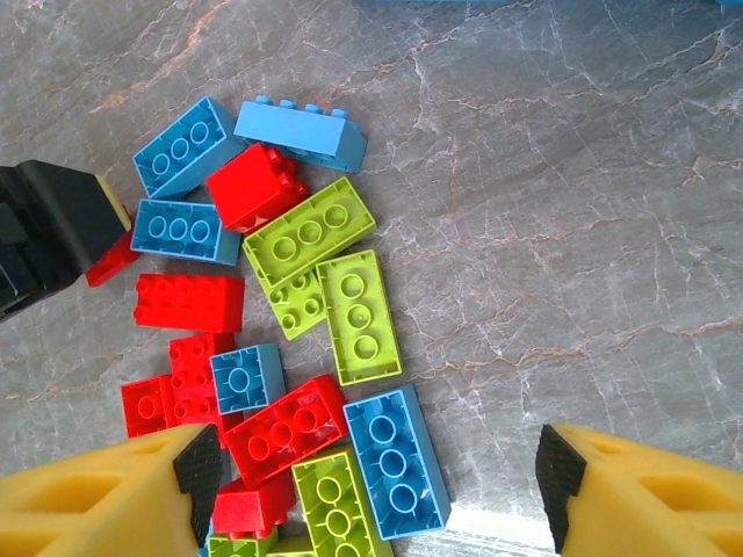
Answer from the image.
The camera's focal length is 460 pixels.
Can you estimate how wide the blue brick at x=403, y=480 actually is in mm? Roughly is fine.
About 35 millimeters.
How wide should I open the fingers to get around the red lego brick at x=257, y=188 in mm? Roughly is fine.
49 millimeters wide.
Depth reading at the lime-green lego brick at x=360, y=319 in mm? Roughly is fine.
Estimated at 234 millimeters.
